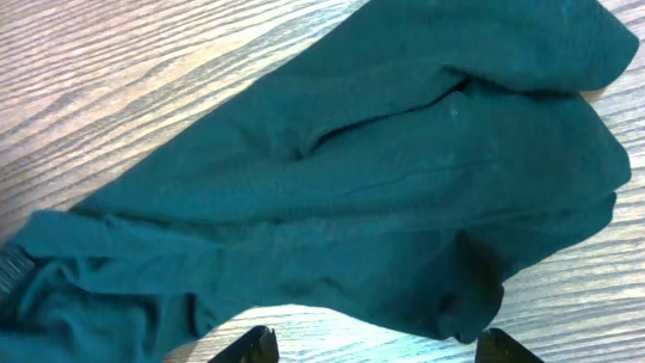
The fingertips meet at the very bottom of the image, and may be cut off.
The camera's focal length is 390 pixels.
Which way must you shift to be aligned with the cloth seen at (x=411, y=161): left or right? right
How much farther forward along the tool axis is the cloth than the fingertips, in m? 0.117 m
